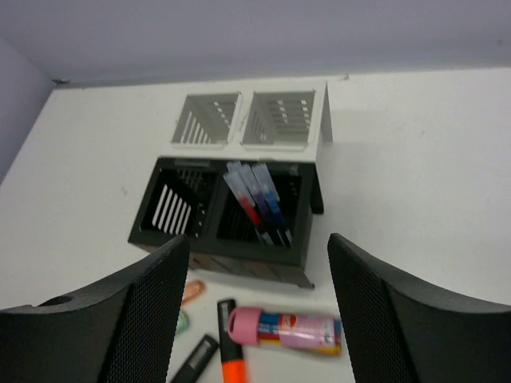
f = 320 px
> By how much, and which way, is the pink highlighter near x=252, y=326 off to the side of the gripper?
left 1cm
> Give the along-axis distance from the fingertip plane to the pink highlighter near x=252, y=326.
~3cm
